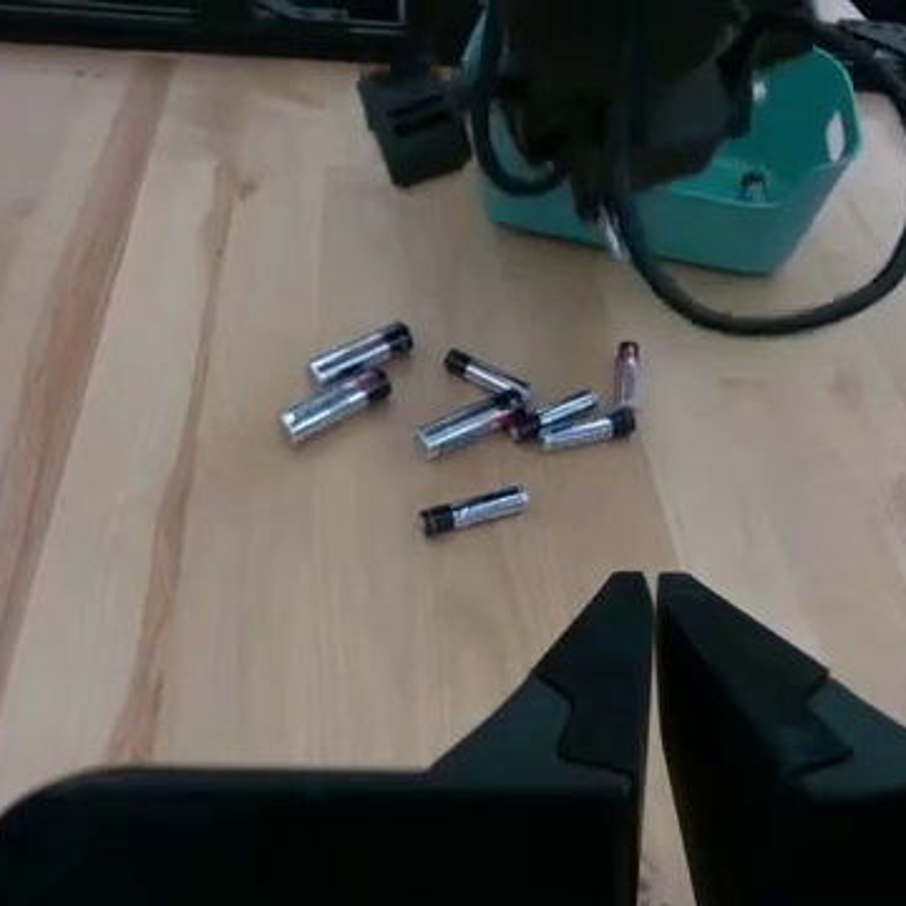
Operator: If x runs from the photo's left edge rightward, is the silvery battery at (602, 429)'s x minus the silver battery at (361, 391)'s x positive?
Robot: yes
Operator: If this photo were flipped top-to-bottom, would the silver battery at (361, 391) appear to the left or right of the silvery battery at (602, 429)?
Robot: left
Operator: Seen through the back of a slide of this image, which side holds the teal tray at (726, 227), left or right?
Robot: left
